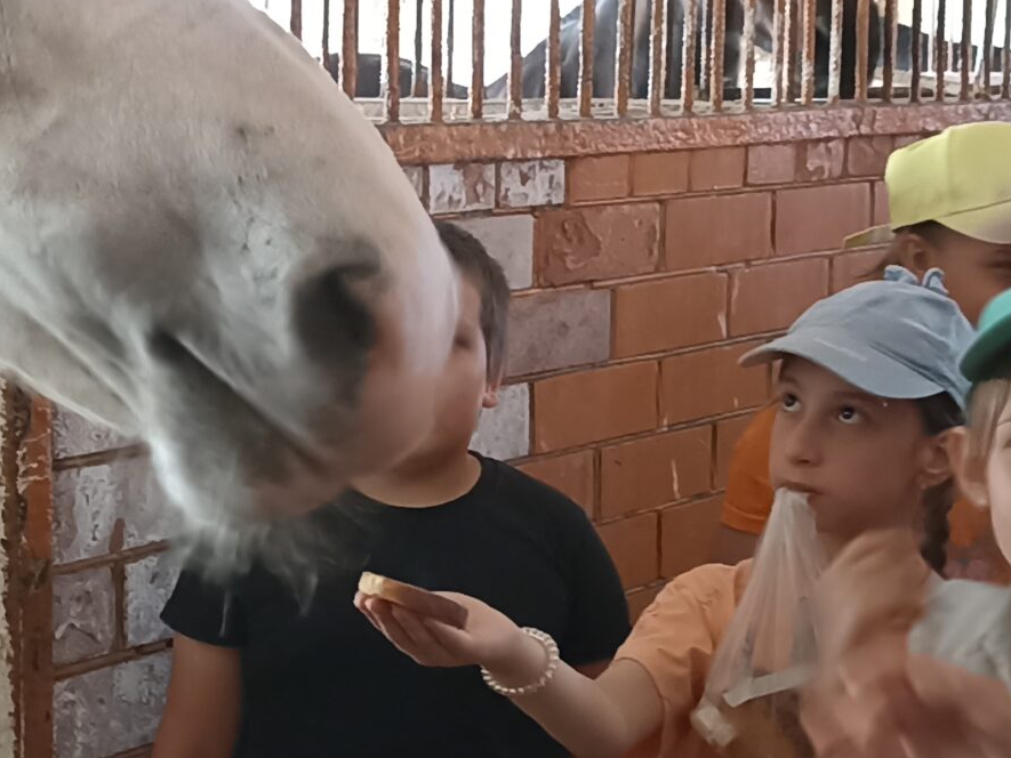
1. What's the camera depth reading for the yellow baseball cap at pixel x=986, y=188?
1.92m.
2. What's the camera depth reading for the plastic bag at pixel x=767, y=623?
1.33m.
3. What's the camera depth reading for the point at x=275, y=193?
0.84m.
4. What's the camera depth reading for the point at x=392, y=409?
0.84m.
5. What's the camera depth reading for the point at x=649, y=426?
1.95m.
